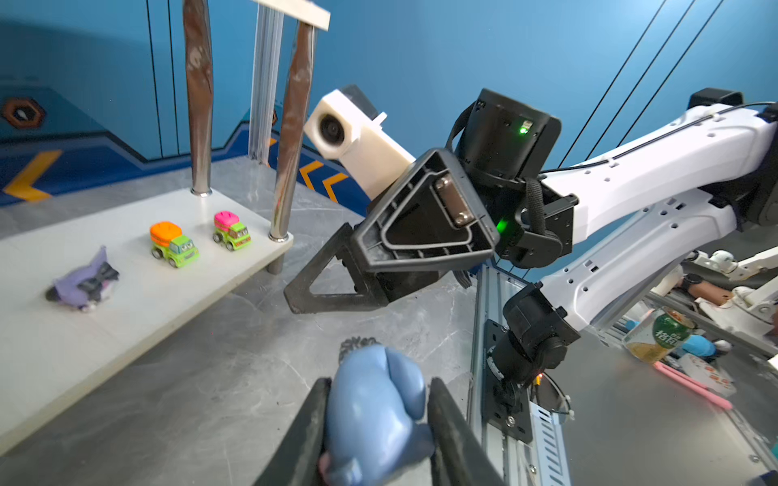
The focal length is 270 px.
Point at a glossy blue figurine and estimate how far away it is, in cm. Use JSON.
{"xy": [377, 441], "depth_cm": 7.1}
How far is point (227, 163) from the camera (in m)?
0.712
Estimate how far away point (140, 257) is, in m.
0.322
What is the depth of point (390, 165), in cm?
19.6
